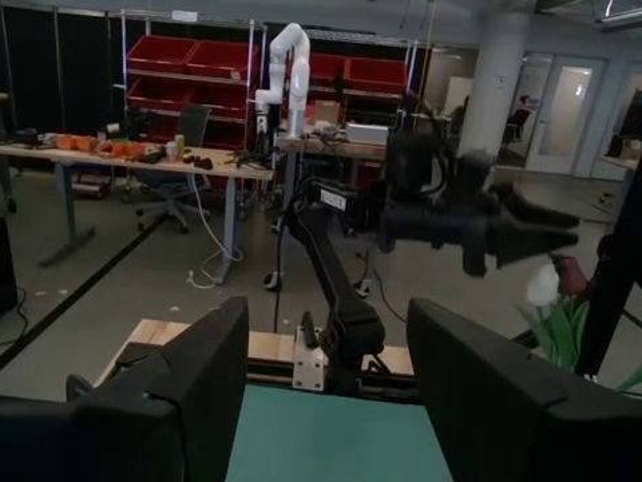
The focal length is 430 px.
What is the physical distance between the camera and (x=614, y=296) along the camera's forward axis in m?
0.637

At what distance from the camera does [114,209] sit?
159.24 inches

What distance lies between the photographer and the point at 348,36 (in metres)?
4.484

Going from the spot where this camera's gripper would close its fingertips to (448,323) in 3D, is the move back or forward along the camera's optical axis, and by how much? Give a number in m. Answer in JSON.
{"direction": "back", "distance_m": 0.020}

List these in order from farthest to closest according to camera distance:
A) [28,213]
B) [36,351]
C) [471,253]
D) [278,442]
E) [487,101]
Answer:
[487,101] > [28,213] > [36,351] > [278,442] > [471,253]

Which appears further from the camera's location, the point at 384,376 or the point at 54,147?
the point at 54,147

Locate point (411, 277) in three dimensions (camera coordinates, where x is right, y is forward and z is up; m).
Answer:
(0.677, 3.323, -0.278)

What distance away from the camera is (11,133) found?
288.4cm

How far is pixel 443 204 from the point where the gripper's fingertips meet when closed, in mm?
410

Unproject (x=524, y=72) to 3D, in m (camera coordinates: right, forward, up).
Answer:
(2.458, 5.377, 2.030)

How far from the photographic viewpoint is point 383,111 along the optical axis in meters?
4.307

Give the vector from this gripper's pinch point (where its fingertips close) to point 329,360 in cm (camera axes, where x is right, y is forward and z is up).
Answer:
(1.0, 61.7, -18.1)

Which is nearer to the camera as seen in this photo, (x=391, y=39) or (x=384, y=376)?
(x=384, y=376)

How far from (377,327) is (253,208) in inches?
156.02

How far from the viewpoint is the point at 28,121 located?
415.9 cm

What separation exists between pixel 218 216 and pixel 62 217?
4.513ft

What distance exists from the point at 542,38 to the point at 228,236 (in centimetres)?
455.4

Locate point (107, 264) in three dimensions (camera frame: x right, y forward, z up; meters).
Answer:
(-1.522, 2.990, -0.166)

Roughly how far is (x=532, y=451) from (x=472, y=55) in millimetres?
5904

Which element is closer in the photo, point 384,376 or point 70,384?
point 70,384

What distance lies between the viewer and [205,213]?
384.7 cm

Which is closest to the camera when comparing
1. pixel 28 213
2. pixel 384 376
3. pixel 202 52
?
pixel 384 376

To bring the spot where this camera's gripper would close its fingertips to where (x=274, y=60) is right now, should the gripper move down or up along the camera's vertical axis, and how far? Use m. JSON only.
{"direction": "up", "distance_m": 1.059}

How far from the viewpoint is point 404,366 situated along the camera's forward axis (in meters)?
0.810

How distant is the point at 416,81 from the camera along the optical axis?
15.073 feet

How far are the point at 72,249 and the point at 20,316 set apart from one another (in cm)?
94.2

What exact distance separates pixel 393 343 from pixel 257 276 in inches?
44.16
